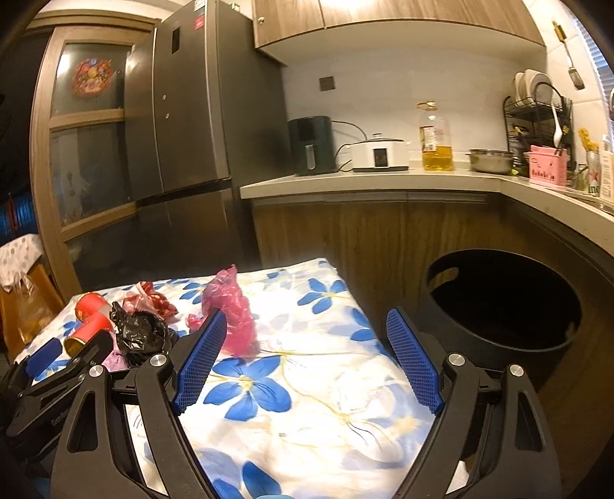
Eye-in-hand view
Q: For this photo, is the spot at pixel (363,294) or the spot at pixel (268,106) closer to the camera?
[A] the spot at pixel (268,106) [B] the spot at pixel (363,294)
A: B
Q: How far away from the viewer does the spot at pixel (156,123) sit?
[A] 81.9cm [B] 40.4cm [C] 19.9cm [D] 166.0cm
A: A
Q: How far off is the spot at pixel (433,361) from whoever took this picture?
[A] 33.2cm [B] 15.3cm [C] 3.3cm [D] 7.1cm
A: D
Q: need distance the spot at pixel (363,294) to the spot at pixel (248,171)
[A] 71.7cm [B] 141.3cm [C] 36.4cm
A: A
